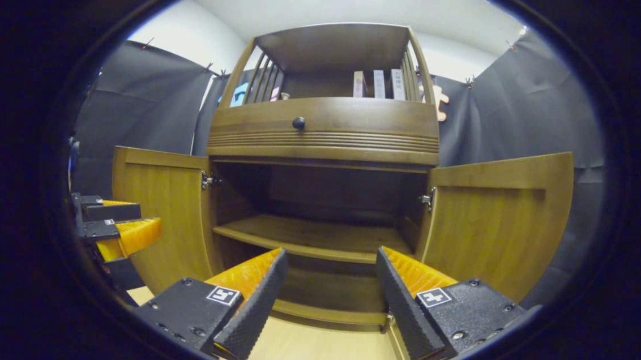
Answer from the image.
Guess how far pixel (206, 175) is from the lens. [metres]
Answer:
roughly 0.390 meters
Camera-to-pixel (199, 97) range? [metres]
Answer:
roughly 0.972 meters
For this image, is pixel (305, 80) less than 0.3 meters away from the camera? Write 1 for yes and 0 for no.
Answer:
0
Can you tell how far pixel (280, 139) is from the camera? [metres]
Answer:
roughly 0.342 meters
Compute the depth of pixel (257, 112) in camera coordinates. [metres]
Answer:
roughly 0.365 meters
